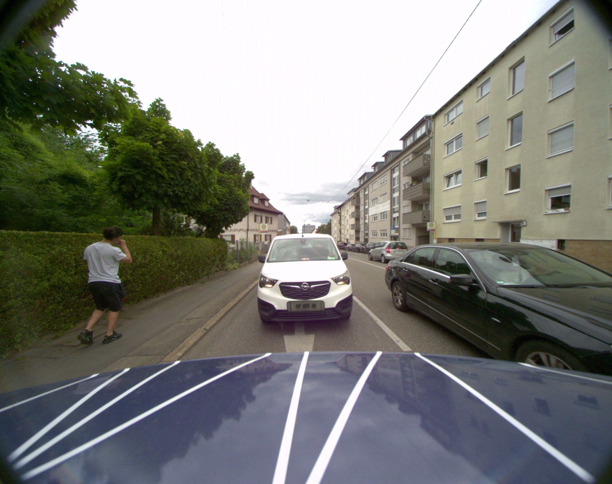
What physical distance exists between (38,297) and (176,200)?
10.9 ft

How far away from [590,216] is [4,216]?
2270 cm

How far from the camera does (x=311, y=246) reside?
4986mm

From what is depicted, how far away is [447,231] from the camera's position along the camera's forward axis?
18924mm

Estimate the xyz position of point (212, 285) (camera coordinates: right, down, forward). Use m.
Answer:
(-3.61, 1.56, 8.17)

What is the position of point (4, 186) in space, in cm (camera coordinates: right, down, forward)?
(-939, -179, 666)

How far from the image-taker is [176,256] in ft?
20.6

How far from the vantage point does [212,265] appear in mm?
9111

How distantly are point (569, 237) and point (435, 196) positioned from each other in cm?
1104

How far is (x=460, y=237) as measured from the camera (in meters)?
17.4

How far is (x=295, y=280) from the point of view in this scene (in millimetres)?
3693

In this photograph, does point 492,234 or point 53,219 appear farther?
point 492,234

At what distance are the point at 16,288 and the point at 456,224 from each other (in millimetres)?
22241

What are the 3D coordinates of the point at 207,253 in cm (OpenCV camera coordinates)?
(-393, 38, 848)

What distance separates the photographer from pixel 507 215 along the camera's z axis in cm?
1339

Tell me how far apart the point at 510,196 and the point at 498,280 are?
1375 cm

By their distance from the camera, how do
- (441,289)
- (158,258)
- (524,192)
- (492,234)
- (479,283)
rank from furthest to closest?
1. (492,234)
2. (524,192)
3. (158,258)
4. (479,283)
5. (441,289)

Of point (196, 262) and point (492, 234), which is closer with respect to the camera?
point (196, 262)

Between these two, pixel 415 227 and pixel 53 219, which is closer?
pixel 53 219

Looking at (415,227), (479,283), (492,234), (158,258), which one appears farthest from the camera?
(415,227)

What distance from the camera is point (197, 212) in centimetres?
651

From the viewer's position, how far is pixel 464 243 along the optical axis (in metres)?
17.0

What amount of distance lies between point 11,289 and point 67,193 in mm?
7433
